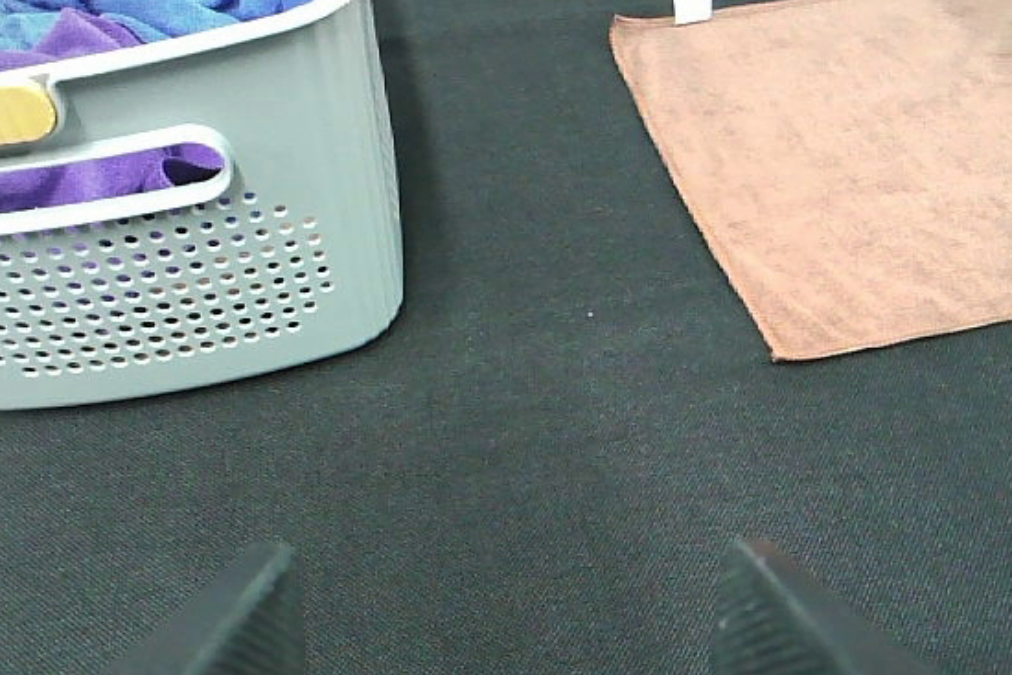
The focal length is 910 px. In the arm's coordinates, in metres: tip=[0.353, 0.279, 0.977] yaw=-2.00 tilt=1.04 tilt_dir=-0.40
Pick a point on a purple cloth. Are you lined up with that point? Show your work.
Purple cloth: at (85, 173)
Going straight down, the gripper lands: below the image
Offset right in the image ~ -0.172 m
Offset up in the image ~ 0.242 m
Image right, in the arm's axes = (cos(yaw), sin(yaw)) = (cos(-2.00), sin(-2.00)) = (-0.416, -0.909)
Image up, in the arm's axes = (-sin(yaw), cos(yaw)) = (0.909, -0.416)
Move = offset right * image right + offset up * image up = -0.172 * (-0.416, -0.909) + 0.242 * (0.909, -0.416) = (0.292, 0.056) m
Goal = tip + move = (0.353, 0.279) + (0.292, 0.056) = (0.645, 0.335) m
Distance to move = sqrt(0.292**2 + 0.056**2) = 0.297 m
Lined up (within 0.02 m)? 0.297 >= 0.02, so no
